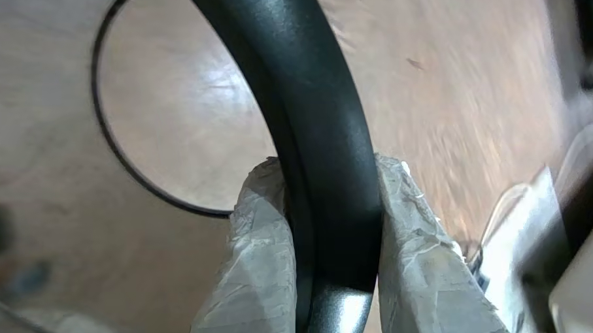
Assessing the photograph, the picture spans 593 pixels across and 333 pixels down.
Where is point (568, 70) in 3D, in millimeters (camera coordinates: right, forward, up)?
(750, 1180, 265)

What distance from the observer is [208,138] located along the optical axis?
2.430 feet

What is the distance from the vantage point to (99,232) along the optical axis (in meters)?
0.66

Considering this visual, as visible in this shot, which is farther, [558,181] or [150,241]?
[558,181]

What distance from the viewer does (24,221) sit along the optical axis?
1.964 ft

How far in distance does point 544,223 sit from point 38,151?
1.26 m

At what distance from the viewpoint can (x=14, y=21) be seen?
1.868 ft

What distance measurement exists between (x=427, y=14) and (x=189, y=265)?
70.6 cm

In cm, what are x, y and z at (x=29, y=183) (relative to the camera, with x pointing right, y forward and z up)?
(-38.2, 59.7, -2.4)

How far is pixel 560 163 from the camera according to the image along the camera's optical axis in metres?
1.22

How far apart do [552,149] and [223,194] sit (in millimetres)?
954

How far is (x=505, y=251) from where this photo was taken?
3.739ft

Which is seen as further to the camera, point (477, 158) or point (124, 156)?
point (477, 158)

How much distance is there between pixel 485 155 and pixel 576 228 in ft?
1.71

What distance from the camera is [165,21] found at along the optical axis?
0.68m

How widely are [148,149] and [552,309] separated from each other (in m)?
1.05

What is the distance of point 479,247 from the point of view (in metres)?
1.09

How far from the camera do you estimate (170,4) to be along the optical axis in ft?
2.23

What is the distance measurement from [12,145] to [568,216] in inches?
55.47

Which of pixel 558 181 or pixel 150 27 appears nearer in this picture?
pixel 150 27

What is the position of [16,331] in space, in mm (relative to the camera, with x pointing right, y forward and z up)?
(-418, 608, -246)
